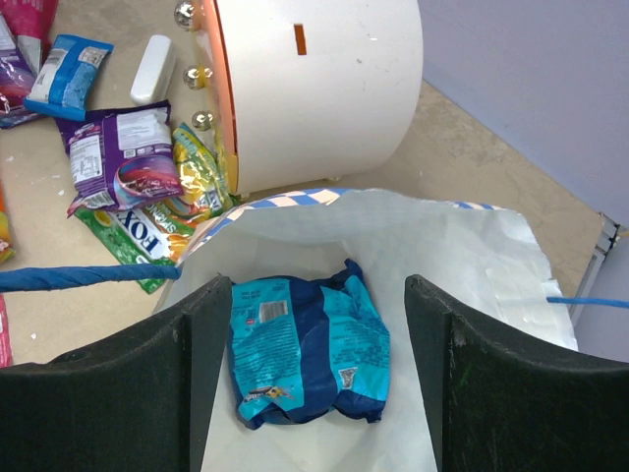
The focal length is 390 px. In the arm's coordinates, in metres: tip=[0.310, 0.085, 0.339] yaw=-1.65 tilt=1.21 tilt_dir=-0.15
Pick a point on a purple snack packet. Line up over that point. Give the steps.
Purple snack packet: pixel (119, 151)
Spot straight below the gripper: (267, 337)
Error right in the picture ≈ -0.177 m
Error up in the picture ≈ 0.197 m
Picture right, in the arm's axes = (cos(yaw), sin(yaw)) = (cos(-1.65), sin(-1.65)) = (-0.079, -0.997)
Picture up, in the arm's axes = (-sin(yaw), cos(yaw)) = (0.997, -0.079)
Move = error right · picture right + error up · picture up = -0.177 · (-0.079, -0.997) + 0.197 · (0.997, -0.079) = (0.210, 0.161) m
Target = tip + move = (0.310, 0.085) + (0.210, 0.161) = (0.520, 0.246) m
Length of the move = √(0.210² + 0.161²) = 0.265 m
Lined up before the move (within 0.02 m)? 0.265 ≥ 0.02, so no
